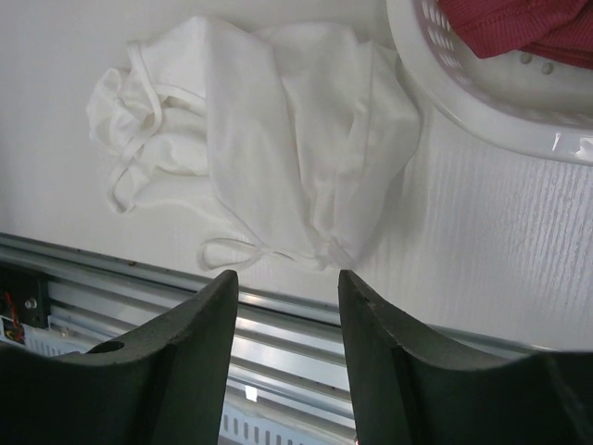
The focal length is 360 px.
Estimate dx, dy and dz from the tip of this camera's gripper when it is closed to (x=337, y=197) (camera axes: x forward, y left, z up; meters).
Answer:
(0.077, -0.029, 0.038)

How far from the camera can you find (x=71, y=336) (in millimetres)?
417

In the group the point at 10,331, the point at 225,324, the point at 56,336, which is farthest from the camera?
the point at 10,331

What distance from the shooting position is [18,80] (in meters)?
0.376

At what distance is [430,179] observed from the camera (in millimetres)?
228

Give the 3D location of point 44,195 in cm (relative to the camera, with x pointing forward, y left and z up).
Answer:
(39.4, 27.6, 3.3)

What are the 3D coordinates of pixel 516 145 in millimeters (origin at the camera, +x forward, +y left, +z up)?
(133, -82, 30)

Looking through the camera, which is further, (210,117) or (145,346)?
(210,117)

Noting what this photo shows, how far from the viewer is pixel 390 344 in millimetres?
75

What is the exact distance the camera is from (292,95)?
215 millimetres

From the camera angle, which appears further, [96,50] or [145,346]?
[96,50]

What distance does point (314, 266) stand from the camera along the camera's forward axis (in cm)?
26.1

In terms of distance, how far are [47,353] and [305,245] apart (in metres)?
0.398

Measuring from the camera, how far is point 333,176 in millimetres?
229

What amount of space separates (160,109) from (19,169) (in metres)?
0.248

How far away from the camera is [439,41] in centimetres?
16.3

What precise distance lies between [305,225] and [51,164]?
0.307 metres

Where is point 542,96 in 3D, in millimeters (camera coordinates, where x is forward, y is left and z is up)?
(194, -133, 69)

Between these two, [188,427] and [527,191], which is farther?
[527,191]

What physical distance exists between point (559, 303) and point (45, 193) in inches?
18.62

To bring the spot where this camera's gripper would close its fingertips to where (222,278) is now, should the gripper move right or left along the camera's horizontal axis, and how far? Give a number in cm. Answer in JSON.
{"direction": "left", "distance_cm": 2.2}

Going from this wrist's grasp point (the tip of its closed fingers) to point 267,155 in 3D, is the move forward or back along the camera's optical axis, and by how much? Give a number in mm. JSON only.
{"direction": "forward", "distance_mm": 76}

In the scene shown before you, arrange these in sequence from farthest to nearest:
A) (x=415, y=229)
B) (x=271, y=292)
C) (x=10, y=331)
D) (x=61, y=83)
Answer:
(x=10, y=331), (x=61, y=83), (x=271, y=292), (x=415, y=229)

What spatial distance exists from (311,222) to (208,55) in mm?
124

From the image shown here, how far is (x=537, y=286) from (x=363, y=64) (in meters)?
0.167

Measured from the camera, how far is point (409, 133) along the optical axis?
22.2 centimetres

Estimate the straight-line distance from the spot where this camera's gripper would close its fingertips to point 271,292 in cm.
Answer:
15.1
